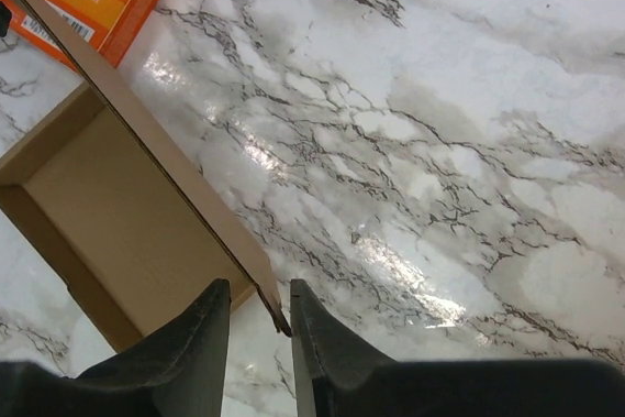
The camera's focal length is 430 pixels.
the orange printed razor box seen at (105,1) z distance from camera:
216mm
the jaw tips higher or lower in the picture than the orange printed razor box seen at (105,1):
lower
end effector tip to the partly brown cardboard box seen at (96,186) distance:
139mm
